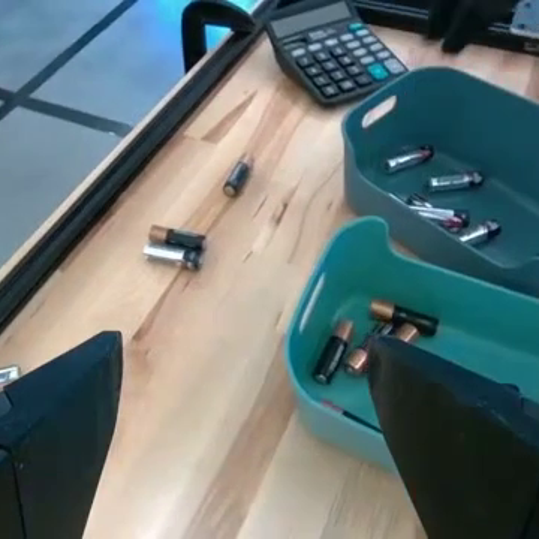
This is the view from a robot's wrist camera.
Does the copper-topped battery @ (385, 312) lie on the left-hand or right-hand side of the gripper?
right
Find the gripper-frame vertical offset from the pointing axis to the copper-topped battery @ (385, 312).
3.6 inches down
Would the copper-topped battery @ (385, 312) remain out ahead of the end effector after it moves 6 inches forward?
yes
